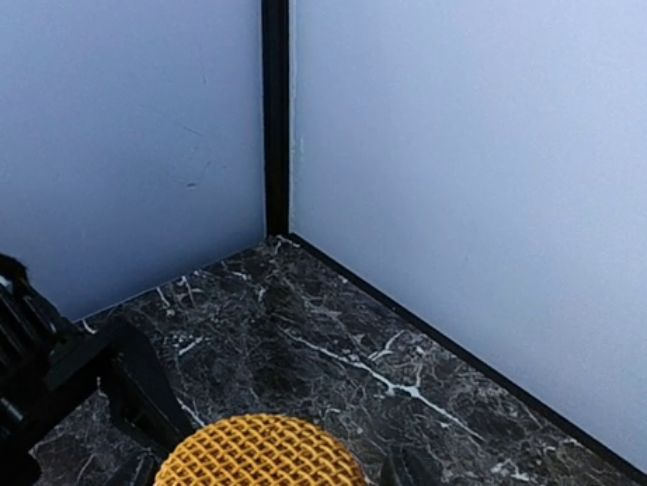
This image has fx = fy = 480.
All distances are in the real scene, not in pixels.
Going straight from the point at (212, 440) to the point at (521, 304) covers 20 inches.
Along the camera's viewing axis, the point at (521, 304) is 21 inches out.
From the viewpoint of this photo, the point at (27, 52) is 17 inches away.
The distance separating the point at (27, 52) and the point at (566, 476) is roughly 30 inches.
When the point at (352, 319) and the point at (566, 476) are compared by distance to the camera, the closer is the point at (566, 476).
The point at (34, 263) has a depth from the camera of 22 inches.
